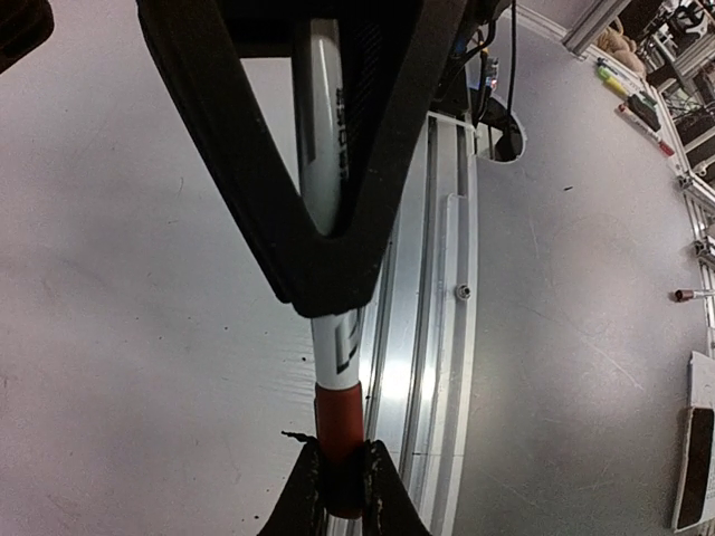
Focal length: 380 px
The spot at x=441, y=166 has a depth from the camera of 12.7 in.
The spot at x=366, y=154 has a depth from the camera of 2.7 in.
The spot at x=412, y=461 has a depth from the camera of 9.2 in.
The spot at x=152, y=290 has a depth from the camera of 9.5 in.
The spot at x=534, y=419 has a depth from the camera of 10.4 in.
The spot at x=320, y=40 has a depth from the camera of 2.7 in.
